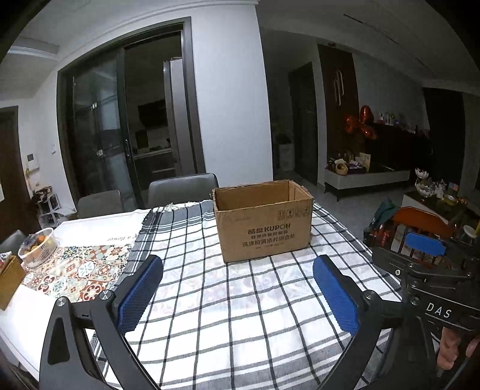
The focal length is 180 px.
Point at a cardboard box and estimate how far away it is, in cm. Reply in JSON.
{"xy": [262, 223], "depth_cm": 41.1}
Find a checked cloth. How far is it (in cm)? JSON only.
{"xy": [240, 315], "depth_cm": 30.7}
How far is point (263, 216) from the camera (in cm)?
40.2
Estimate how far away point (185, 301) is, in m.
0.343
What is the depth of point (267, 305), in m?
0.322
